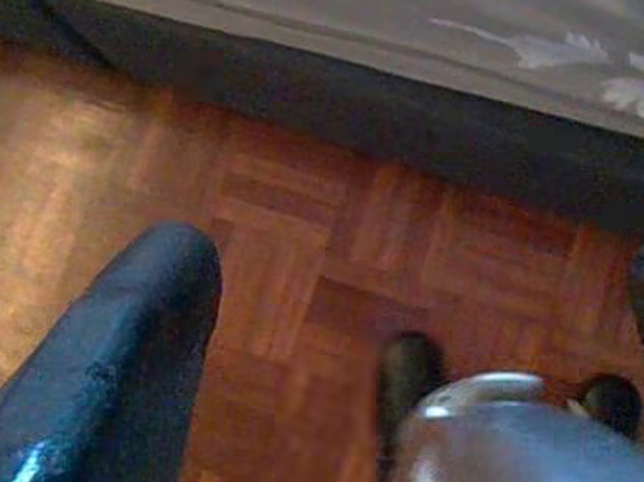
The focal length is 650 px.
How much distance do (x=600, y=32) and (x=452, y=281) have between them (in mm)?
382

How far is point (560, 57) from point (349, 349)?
397 millimetres

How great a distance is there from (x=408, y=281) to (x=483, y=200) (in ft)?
0.38

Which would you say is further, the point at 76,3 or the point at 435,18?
the point at 76,3

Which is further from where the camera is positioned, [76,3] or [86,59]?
[86,59]

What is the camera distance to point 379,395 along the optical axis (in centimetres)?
67.4

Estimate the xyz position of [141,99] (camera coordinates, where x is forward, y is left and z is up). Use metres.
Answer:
(0.696, 0.189, 0.150)

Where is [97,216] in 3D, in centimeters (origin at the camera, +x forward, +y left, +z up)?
(69.3, 23.2, 2.6)

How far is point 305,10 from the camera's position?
0.40 m

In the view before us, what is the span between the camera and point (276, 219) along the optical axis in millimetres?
678

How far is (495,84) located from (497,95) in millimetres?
13

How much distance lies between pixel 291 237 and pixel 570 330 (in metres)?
0.31

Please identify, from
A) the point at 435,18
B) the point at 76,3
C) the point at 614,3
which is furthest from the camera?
the point at 76,3

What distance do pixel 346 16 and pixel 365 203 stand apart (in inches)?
12.07

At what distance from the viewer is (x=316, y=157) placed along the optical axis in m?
0.68

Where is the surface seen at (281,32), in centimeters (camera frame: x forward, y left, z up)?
(43.1, 2.7, 13.9)

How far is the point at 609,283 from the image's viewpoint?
2.134 feet

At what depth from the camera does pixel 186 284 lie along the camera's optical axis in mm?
89

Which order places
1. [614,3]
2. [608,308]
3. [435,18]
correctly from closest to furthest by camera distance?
[614,3]
[435,18]
[608,308]

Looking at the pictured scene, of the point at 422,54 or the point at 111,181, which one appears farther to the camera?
the point at 111,181

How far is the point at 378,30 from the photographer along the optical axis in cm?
39.1

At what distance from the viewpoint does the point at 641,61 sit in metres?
0.34

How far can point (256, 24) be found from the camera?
433mm
